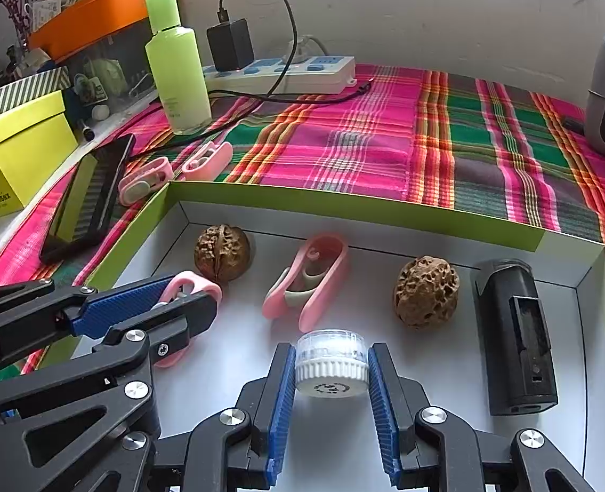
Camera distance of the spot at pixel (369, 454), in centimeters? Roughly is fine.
10cm
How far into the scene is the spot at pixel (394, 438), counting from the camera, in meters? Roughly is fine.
0.07m
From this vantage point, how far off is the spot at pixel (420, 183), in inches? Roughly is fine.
8in
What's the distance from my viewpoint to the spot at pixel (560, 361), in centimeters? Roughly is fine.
11cm
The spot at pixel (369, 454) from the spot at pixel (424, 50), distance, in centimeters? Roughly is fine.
51cm
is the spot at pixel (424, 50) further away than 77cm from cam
no
